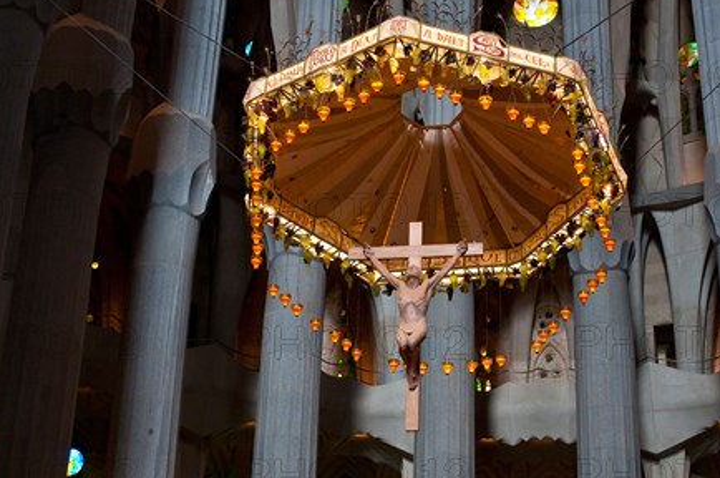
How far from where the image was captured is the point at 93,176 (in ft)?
48.2

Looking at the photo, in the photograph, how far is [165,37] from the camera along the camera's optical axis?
60.9ft

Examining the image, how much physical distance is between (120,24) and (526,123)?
21.6 ft

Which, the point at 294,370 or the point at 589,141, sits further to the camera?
the point at 294,370

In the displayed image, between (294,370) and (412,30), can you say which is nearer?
(412,30)

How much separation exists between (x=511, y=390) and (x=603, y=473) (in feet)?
11.4

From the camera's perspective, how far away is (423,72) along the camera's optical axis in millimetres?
10340

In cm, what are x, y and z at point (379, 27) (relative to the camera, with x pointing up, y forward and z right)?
(160, 1023, 14)

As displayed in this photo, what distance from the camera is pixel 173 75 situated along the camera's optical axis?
16.9 m

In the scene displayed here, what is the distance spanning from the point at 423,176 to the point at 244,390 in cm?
776

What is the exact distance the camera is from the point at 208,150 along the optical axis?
54.6 feet

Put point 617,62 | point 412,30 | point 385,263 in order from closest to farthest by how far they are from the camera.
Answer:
point 412,30 → point 385,263 → point 617,62

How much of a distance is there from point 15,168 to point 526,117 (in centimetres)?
450

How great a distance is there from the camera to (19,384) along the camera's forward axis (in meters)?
13.3

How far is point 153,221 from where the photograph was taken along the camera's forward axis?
16.3 metres

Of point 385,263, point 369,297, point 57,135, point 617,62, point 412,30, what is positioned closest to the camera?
point 412,30

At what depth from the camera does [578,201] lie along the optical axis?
11.8 m

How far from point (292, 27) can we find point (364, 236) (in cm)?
628

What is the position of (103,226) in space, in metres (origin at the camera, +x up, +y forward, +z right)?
(0.19, 21.40, -4.03)

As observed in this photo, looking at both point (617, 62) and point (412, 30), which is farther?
point (617, 62)

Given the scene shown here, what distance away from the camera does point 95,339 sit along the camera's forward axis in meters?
18.3

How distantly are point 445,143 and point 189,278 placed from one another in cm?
526

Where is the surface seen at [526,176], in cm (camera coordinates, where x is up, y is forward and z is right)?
(55, 1193, 148)
